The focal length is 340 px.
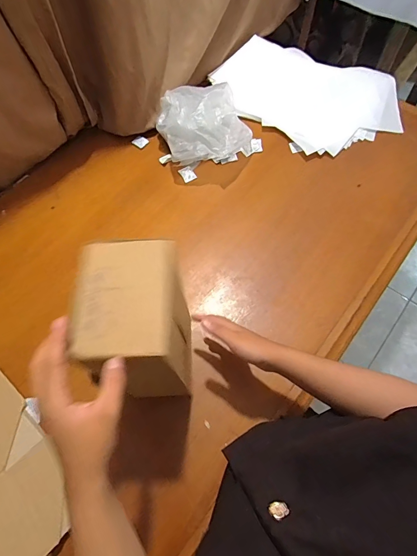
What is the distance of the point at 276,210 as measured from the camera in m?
0.732

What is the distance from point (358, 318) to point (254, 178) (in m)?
0.367

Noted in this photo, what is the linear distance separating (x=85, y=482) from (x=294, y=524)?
6.94 inches

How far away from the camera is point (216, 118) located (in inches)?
27.65

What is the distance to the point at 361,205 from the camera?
0.715 metres

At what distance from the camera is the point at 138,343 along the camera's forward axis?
0.345 m

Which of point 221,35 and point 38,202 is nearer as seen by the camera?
point 38,202

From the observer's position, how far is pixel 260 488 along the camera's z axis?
0.277 m

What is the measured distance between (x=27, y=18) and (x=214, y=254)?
0.494m

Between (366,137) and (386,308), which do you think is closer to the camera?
(366,137)

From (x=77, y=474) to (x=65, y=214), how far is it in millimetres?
572

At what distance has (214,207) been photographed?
73.6 cm

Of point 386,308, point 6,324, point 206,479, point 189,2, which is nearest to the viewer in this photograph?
point 206,479

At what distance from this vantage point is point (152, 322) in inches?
13.88

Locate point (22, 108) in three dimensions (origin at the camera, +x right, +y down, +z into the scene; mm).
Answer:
(-354, -322, 658)

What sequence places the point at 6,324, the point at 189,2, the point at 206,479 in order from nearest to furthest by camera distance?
the point at 206,479 → the point at 6,324 → the point at 189,2

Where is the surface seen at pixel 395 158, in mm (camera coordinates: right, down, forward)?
(427, -273, 771)

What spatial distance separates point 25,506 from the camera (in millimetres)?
509

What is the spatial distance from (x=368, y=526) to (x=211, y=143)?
0.651m

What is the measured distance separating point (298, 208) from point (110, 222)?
0.403 meters

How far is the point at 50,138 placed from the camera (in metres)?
0.748

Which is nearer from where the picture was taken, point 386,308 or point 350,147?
point 350,147

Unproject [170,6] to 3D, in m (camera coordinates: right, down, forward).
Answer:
(-0.077, -0.545, 0.686)
